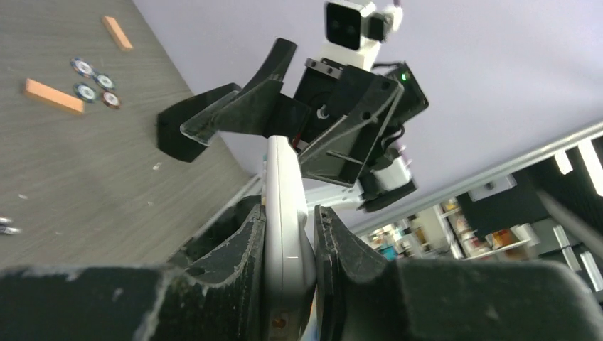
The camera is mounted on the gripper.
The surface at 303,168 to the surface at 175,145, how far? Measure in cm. 50.3 cm.
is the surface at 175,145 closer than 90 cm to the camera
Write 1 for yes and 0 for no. 1
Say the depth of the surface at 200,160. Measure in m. 0.740 m.
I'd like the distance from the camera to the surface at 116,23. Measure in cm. 67.9 cm.
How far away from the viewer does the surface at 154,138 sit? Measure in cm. 64.1 cm.
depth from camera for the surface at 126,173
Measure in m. 0.539 m.
